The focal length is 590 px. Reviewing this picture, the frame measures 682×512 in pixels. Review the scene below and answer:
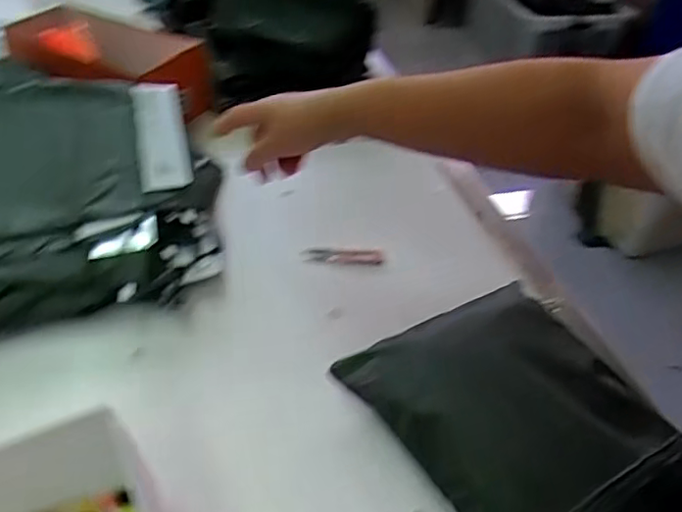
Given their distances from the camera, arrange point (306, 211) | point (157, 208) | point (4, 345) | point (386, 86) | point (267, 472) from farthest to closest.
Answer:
point (306, 211), point (157, 208), point (4, 345), point (267, 472), point (386, 86)

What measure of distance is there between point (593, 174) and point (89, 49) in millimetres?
837

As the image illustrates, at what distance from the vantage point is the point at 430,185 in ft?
3.07

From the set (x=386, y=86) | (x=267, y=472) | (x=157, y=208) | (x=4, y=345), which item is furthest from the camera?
(x=157, y=208)

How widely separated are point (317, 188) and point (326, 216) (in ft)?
0.17

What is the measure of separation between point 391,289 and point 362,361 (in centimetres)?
19.2

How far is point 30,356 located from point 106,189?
0.690 ft

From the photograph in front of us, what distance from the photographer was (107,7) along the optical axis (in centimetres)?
153.1

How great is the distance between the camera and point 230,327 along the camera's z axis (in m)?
0.69

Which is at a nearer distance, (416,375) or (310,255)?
(416,375)

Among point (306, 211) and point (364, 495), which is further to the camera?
point (306, 211)

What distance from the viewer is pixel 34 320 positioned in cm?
63.4

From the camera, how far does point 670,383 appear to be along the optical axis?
1.92 metres

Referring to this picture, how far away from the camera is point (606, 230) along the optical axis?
2413mm

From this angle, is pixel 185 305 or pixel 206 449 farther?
pixel 185 305

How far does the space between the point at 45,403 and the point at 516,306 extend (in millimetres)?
501

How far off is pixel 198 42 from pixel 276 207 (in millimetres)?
352

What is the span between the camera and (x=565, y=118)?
463 millimetres

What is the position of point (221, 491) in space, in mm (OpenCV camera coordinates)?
(-108, 214, 539)

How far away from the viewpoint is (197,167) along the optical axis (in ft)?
2.86

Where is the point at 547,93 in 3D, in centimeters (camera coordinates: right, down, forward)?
(16.3, -12.8, 46.9)

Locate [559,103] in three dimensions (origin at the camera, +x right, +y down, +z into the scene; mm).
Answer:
(171, -120, 465)

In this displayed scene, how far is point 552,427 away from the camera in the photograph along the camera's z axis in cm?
53.2
